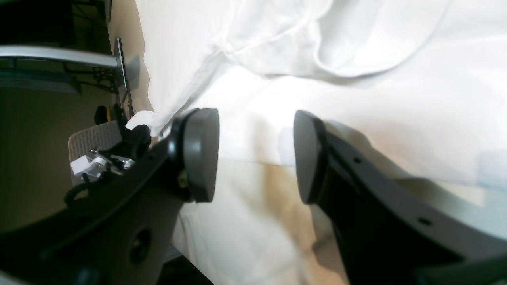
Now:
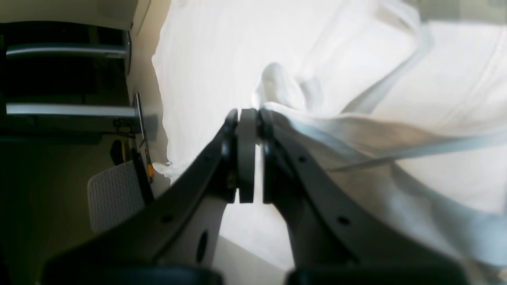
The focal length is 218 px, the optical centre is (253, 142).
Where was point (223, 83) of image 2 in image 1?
out of view
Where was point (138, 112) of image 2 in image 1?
[120, 61]
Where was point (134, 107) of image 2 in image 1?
[116, 55]
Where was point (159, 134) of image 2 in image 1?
[141, 78]
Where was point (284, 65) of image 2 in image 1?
out of view
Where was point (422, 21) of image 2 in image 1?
out of view
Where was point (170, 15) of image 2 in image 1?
out of view
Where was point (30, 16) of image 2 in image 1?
out of view
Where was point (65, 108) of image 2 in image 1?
[40, 50]
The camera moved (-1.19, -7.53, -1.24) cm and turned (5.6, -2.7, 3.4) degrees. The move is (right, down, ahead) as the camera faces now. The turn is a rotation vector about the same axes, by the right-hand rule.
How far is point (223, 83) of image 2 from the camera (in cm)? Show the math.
Same point in image 1: out of view, so can't triangulate
Estimated depth: about 25.5 cm
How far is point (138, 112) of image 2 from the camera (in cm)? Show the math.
Same point in image 1: (120, 61)
Lens distortion: small
Without the rotation = (120, 61) rotated by (-5.6, 2.7, -3.4) degrees = (134, 93)
Disparity in y = 93 - 112 = -19 px
Pixels from centre = 93 - 142 = -49 px
Depth = (focal length * move down - pixels from centre * move ahead) / disparity = (218 * (-7.53) - (-49) * (-1.24)) / (-19) = (-1641.54 - 60.76) / (-19) = -1702.3 / (-19) = 89.6 cm
